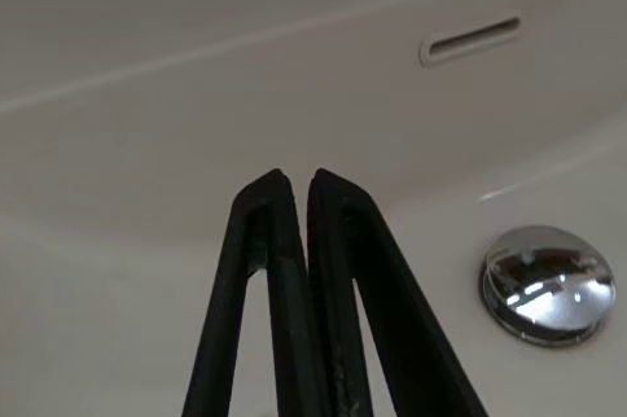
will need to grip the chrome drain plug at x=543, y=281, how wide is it ~6.7 centimetres
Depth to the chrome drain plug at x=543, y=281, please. ~43.0 centimetres
